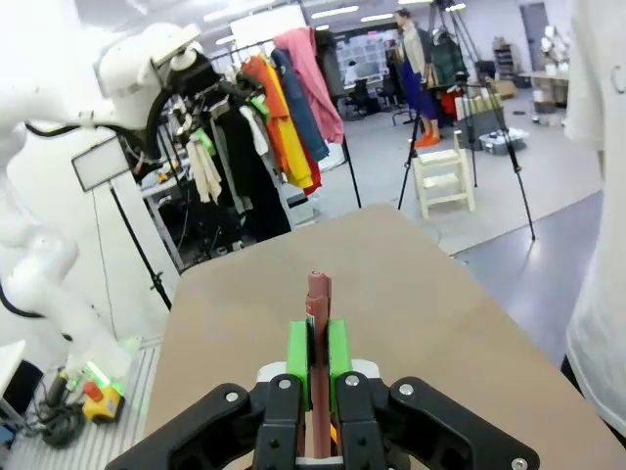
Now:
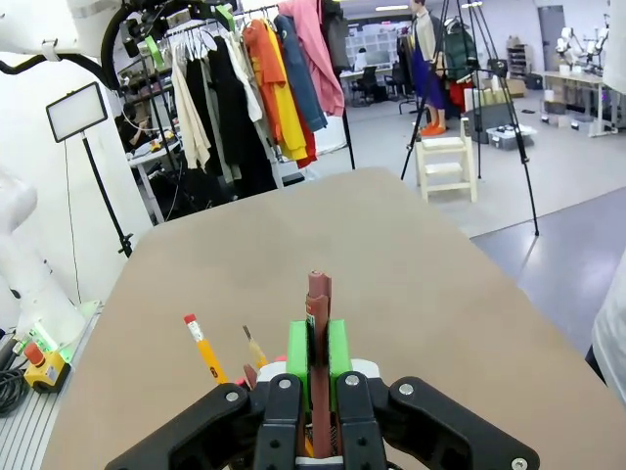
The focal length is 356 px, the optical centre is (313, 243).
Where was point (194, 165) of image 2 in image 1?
[206, 199]
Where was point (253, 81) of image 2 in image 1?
[258, 118]
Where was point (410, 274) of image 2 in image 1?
[418, 304]
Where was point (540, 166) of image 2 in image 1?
[534, 171]
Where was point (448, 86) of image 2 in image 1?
[439, 96]
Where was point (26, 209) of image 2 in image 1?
[71, 259]
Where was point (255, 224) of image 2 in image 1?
[284, 265]
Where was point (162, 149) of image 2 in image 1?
[170, 180]
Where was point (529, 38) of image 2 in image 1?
[514, 37]
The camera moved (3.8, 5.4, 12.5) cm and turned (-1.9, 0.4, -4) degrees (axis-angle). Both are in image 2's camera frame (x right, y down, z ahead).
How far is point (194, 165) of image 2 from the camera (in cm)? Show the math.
In image 1: (206, 199)
Lens distortion: too large to triangulate
Depth by eye ≈ 169.9 cm
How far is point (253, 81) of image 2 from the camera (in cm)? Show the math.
In image 1: (258, 118)
Lens distortion: too large to triangulate
Depth by eye ≈ 157.9 cm
